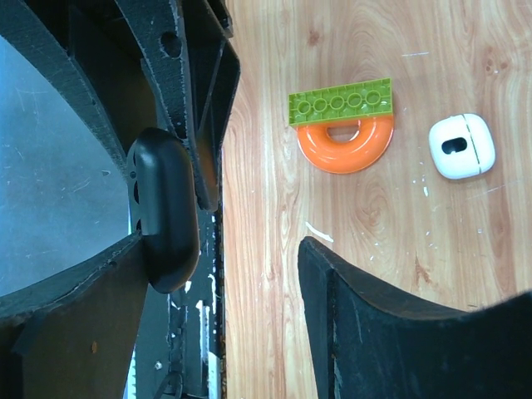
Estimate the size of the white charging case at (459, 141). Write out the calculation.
True size: about 5.3 cm
Opposite edges: (451, 116), (471, 175)
Size in pixels = sqrt((471 - 451)^2 + (175 - 116)^2) = 62 px
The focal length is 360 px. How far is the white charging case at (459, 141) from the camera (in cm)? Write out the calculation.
Distance from the camera = focal length * true size / size in pixels = 360 * 5.3 / 62 = 30.8 cm
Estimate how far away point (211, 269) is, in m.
0.418
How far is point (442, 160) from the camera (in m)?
0.306
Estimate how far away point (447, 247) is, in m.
0.316
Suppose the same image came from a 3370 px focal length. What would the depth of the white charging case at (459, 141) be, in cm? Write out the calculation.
Distance from the camera = focal length * true size / size in pixels = 3370 * 5.3 / 62 = 288.1 cm
